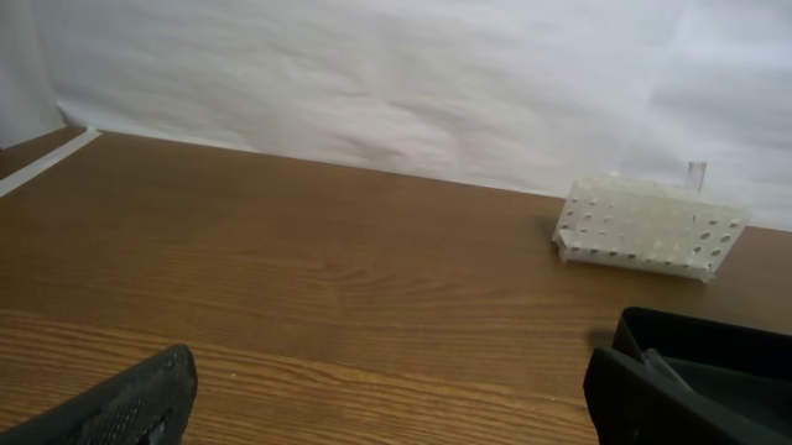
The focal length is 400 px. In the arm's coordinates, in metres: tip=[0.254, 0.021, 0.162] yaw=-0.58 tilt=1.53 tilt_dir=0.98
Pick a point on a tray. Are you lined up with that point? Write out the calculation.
Tray: pixel (712, 352)
Going straight down, the gripper lands: below the image
Offset right in the image ≈ 0.289 m
Offset up in the image ≈ 0.196 m
Image right, in the arm's axes = (cos(yaw), sin(yaw)) = (cos(-0.58), sin(-0.58)) = (0.836, -0.548)
Image up, in the arm's axes = (-sin(yaw), cos(yaw)) = (0.548, 0.836)
Move = offset right × image right + offset up × image up = 0.289 × (0.836, -0.548) + 0.196 × (0.548, 0.836) = (0.349, 0.005) m
New position = tip + move = (0.254, 0.021) + (0.349, 0.005) = (0.603, 0.026) m
Distance to move = √(0.349² + 0.005²) = 0.349 m
Lined up (within 0.02 m)? 0.349 ≥ 0.02, so no
